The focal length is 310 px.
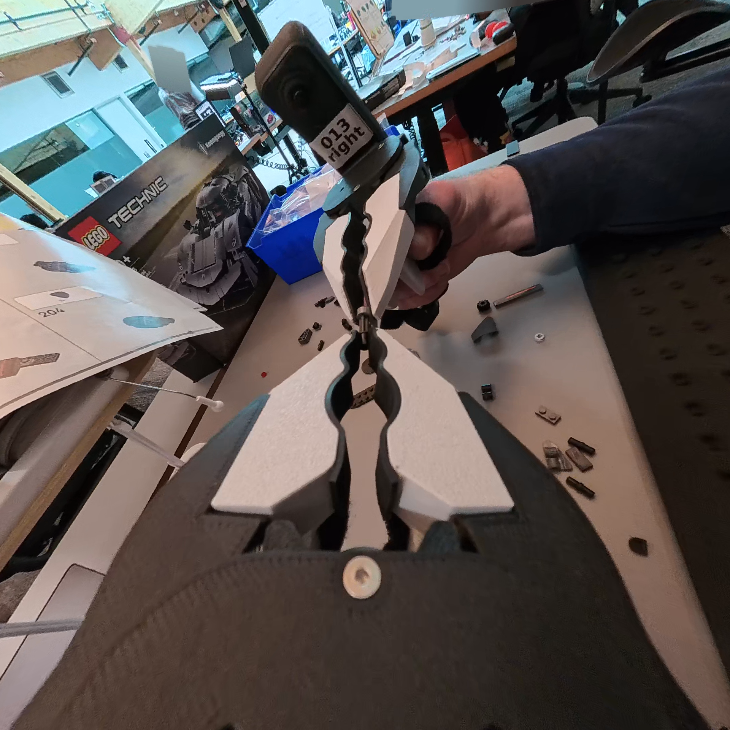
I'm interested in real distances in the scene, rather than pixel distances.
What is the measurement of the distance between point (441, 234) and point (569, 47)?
1.920 m

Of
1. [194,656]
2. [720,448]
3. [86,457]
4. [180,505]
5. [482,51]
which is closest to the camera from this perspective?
[194,656]

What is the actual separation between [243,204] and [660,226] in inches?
24.31

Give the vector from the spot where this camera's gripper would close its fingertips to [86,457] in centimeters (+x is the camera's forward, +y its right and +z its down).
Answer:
(88.9, -94.5, 33.0)

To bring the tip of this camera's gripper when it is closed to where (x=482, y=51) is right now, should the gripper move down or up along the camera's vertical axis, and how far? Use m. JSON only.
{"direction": "up", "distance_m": 1.177}

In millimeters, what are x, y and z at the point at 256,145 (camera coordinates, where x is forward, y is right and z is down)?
(2625, -930, -1882)

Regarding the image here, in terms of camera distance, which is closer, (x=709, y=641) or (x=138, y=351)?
(x=709, y=641)

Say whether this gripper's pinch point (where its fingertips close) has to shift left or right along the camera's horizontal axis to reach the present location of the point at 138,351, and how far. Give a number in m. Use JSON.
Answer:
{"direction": "left", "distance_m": 0.184}

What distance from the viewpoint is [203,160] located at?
20.63 inches

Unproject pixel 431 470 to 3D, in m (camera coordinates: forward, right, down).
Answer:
(0.071, 0.015, 0.024)

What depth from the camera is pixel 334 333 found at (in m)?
0.437

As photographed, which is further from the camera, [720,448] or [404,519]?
[720,448]

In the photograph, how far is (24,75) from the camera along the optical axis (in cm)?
449.4

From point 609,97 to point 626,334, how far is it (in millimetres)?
2193

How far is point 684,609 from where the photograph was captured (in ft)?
0.514

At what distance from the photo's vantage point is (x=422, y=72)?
131.7 centimetres

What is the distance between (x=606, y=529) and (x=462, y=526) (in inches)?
7.61

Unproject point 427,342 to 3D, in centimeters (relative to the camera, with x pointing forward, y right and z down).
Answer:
(34.7, 7.0, -2.5)

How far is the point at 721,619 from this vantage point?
0.144 meters

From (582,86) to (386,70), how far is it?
1115 millimetres

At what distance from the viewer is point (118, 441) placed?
1158 mm

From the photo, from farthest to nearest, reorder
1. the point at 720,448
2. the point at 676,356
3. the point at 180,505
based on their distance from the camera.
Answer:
the point at 676,356 > the point at 720,448 > the point at 180,505

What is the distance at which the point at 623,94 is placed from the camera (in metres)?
1.531

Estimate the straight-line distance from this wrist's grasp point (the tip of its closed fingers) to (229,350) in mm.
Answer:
449

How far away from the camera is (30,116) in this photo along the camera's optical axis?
4573 millimetres

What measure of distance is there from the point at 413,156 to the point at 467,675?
226mm

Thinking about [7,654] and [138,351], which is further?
[7,654]
